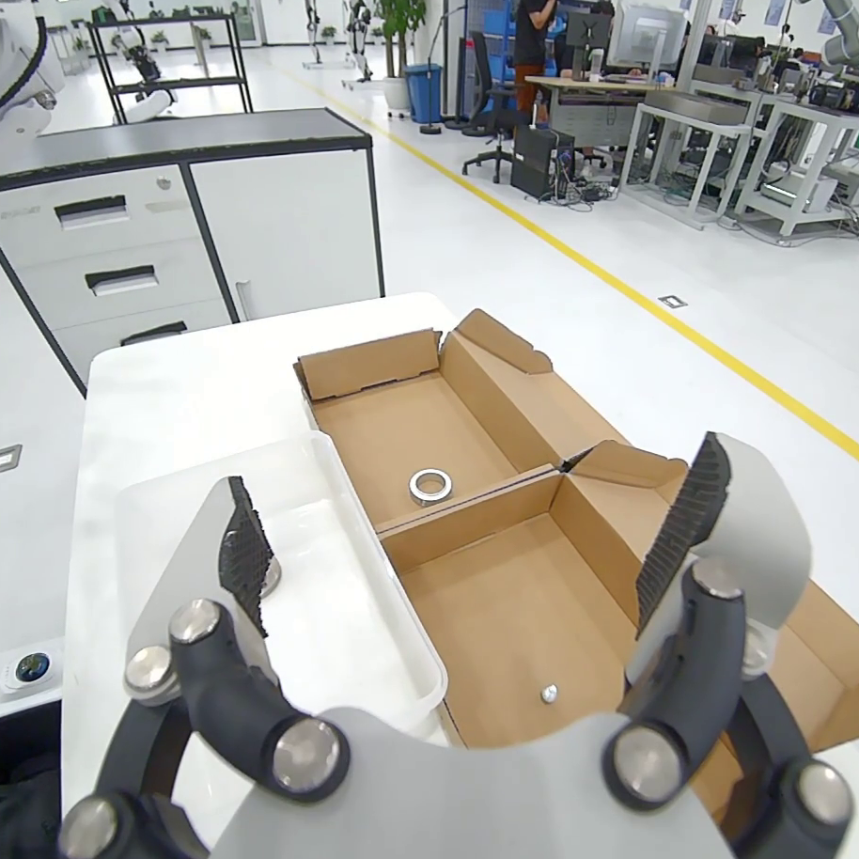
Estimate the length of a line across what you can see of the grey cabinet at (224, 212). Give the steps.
Physical size ≈ 77.3 cm
Edges: (8, 278), (373, 167)
Size in the image = √((373 - 8)² + (278 - 167)²) = 382 px
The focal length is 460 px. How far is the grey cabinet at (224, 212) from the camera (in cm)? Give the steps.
Distance = focal length · physical size / size in the image = 460 · 77.3 / 382 = 93.1 cm
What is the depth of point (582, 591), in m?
0.471
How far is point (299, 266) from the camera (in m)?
1.070
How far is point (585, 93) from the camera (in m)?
3.448
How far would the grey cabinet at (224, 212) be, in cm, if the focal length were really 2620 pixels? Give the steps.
Distance = focal length · physical size / size in the image = 2620 · 77.3 / 382 = 530.2 cm
